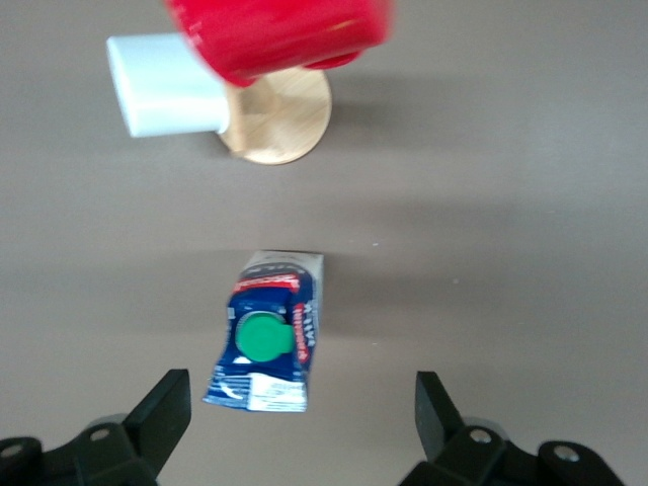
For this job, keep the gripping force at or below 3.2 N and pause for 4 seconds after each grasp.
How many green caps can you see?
One
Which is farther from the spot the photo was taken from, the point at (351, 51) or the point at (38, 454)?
The point at (351, 51)
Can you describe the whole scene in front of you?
I see a plain grey surface with a blue, white and red carton-like package that has a round green cap. Above it in the view are a red cup and a pale blue cup by a stand with a round wooden base. Black parts of my gripper show at the lower left and lower right.
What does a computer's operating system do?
It manages the computer's hardware and lets other programs run on it.
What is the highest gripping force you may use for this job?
3.2 N
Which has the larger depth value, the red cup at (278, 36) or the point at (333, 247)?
The point at (333, 247)
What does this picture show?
It shows a view from my gripper of two cups by a wooden stand and a colourful package on a grey surface.
